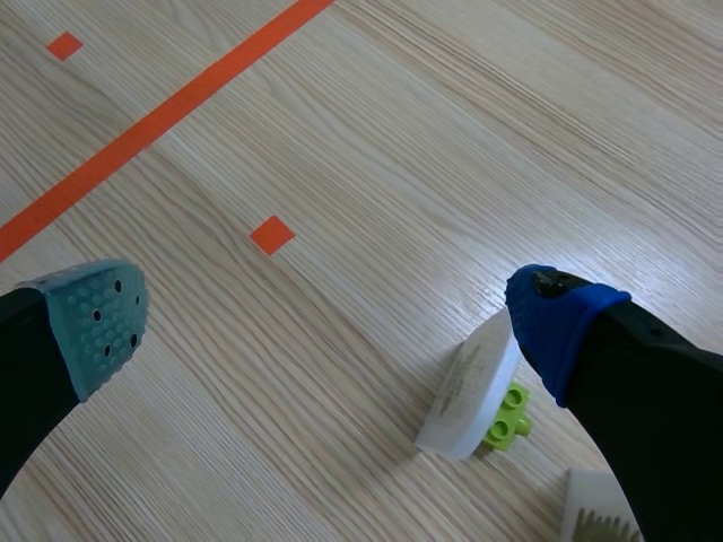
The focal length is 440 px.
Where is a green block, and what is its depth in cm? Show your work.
Position in the image: (511, 422)
Opposite edges: (499, 450), (529, 390)
Size in the image = √((529 - 499)² + (450 - 390)²) = 67 px
Real size ≈ 3.2 cm
Depth = focal length · real size / size in the image = 440 · 3.2 / 67 = 21.0 cm
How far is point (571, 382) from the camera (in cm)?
9.3
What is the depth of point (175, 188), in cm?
27.5
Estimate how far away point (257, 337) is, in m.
0.24
